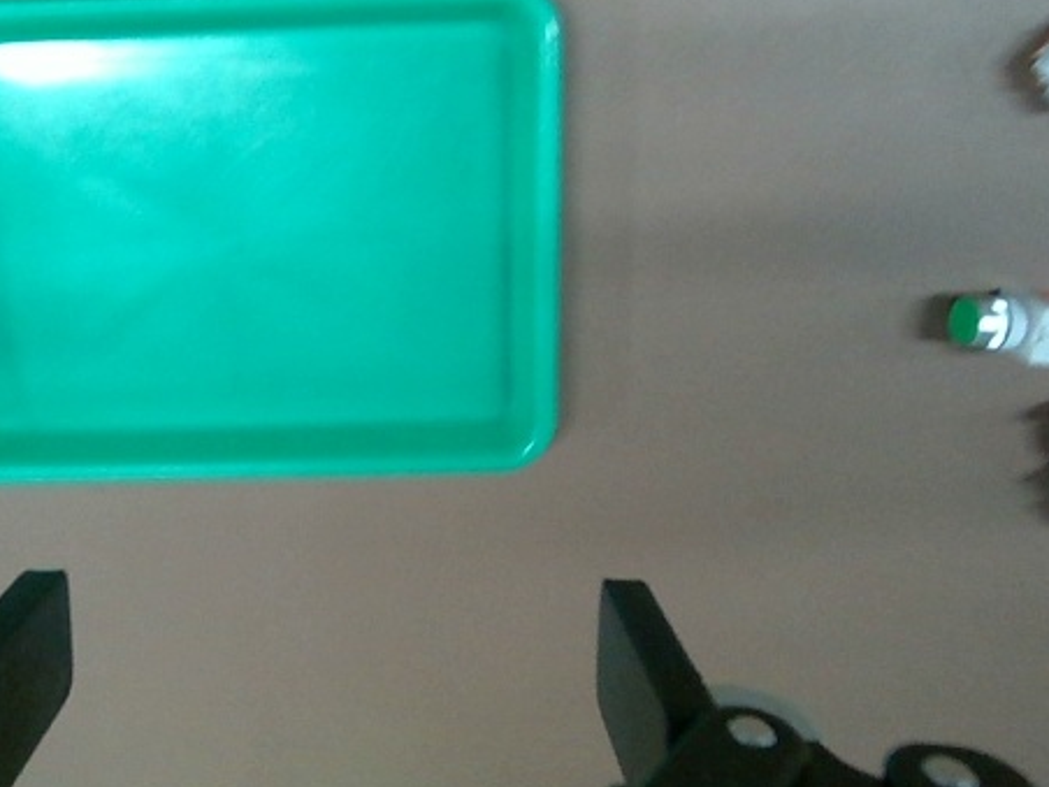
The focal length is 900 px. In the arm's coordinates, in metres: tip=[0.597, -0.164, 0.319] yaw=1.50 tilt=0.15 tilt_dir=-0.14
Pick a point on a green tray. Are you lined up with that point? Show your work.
Green tray: at (548, 235)
Spot straight below the gripper: (378, 266)
Offset right in the picture ~ 0.086 m
Offset up in the picture ~ 0.020 m
Picture right, in the arm's axes = (cos(yaw), sin(yaw)) = (cos(1.50), sin(1.50)) = (0.071, 0.997)
Picture up, in the arm's axes = (-sin(yaw), cos(yaw)) = (-0.997, 0.071)
Move = offset right * picture right + offset up * picture up = 0.086 * (0.071, 0.997) + 0.020 * (-0.997, 0.071) = (-0.014, 0.087) m
Goal = tip + move = (0.597, -0.164) + (-0.014, 0.087) = (0.583, -0.077) m
Distance to move = sqrt((-0.014)**2 + 0.087**2) = 0.088 m
Lined up (within 0.02 m)? 0.088 >= 0.02, so no
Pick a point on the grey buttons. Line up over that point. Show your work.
Grey buttons: at (1024, 326)
Spot straight below the gripper: (378, 266)
Offset right in the picture ~ 0.329 m
Offset up in the picture ~ -0.031 m
Picture right, in the arm's axes = (cos(yaw), sin(yaw)) = (cos(1.50), sin(1.50)) = (0.071, 0.997)
Picture up, in the arm's axes = (-sin(yaw), cos(yaw)) = (-0.997, 0.071)
Move = offset right * picture right + offset up * picture up = 0.329 * (0.071, 0.997) + (-0.031) * (-0.997, 0.071) = (0.054, 0.326) m
Goal = tip + move = (0.597, -0.164) + (0.054, 0.326) = (0.651, 0.162) m
Distance to move = sqrt(0.054**2 + 0.326**2) = 0.330 m
Lined up to begin with (within 0.02 m)? 0.330 >= 0.02, so no
